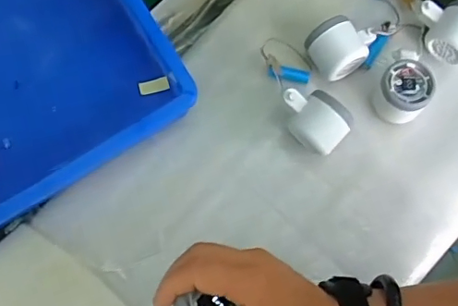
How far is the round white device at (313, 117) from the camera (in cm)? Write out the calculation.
Edges: (287, 123), (352, 123)
Actual size ≈ 7.1 cm
Size in pixels = 352 − 287 = 65 px
Focal length ≈ 520 px
Depth = focal length × actual size / size in pixels = 520 × 7.1 / 65 = 56.8 cm
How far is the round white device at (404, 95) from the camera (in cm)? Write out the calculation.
Edges: (404, 58), (404, 123)
Actual size ≈ 7.4 cm
Size in pixels = 123 − 58 = 65 px
Depth = focal length × actual size / size in pixels = 520 × 7.4 / 65 = 59.2 cm
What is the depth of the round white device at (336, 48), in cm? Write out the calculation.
Edges: (321, 76), (367, 30)
Actual size ≈ 7.5 cm
Size in pixels = √((367 − 321)² + (76 − 30)²) = 65 px
Depth = focal length × actual size / size in pixels = 520 × 7.5 / 65 = 60.0 cm
